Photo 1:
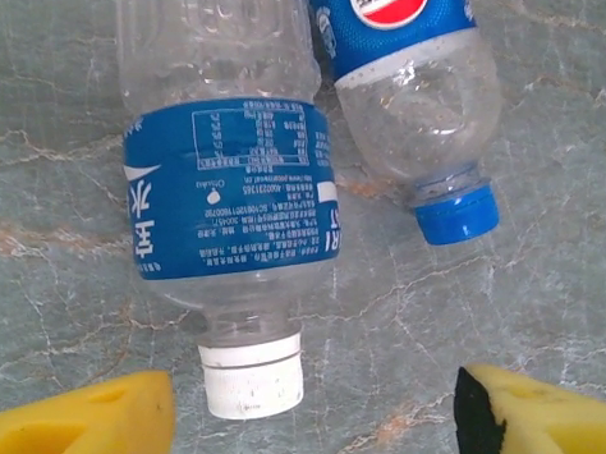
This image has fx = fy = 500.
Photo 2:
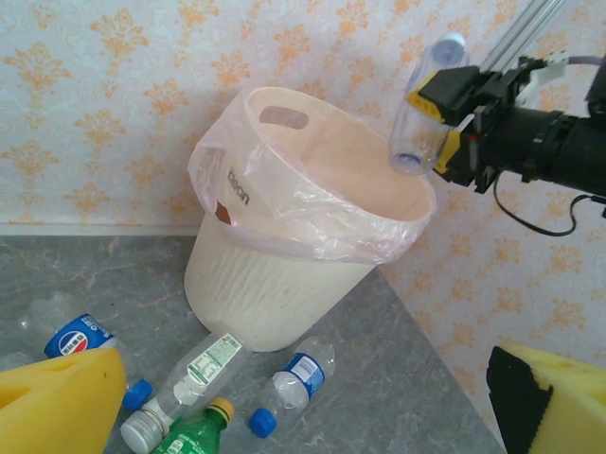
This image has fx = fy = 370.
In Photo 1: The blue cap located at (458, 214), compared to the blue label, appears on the right side in the image.
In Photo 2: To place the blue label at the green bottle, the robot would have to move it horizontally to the left in the image.
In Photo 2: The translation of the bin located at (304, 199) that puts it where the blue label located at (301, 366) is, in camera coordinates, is 0 cm left, 21 cm down and 15 cm forward.
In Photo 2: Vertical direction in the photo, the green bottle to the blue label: up.
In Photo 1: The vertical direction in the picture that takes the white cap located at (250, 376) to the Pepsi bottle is up.
